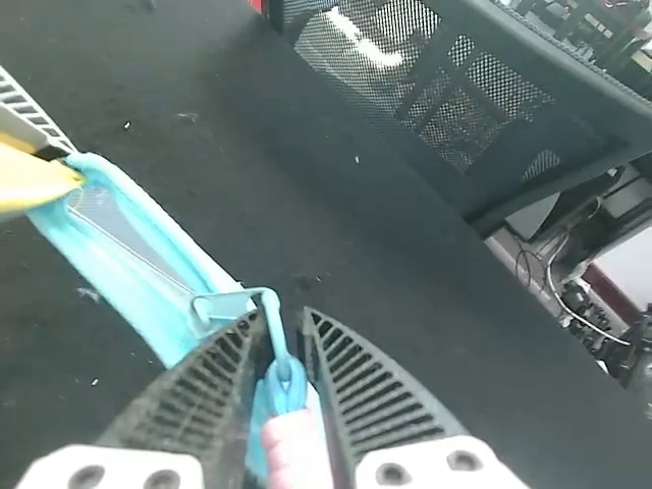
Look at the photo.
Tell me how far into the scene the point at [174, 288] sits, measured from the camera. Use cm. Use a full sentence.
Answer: Measured from the camera, the point at [174, 288] is 16.4 cm away.
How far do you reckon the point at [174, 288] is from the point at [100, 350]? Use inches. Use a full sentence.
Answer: As the crow flies, the point at [174, 288] to the point at [100, 350] is 7.4 in.
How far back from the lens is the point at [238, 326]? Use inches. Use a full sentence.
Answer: Looking through the camera, the point at [238, 326] is about 4.9 in away.
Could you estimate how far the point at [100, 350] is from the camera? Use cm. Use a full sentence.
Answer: Looking through the camera, the point at [100, 350] is about 31.5 cm away.
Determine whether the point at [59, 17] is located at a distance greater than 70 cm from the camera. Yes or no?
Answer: No
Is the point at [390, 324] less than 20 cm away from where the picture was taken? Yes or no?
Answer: No
